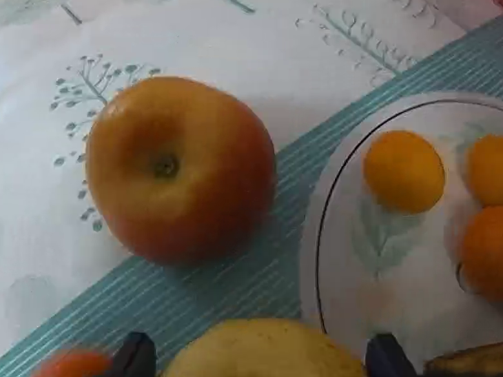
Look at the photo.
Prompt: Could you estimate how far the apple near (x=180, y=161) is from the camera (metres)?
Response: 0.117 m.

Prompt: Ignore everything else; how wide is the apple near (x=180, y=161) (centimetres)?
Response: 6.2 cm.

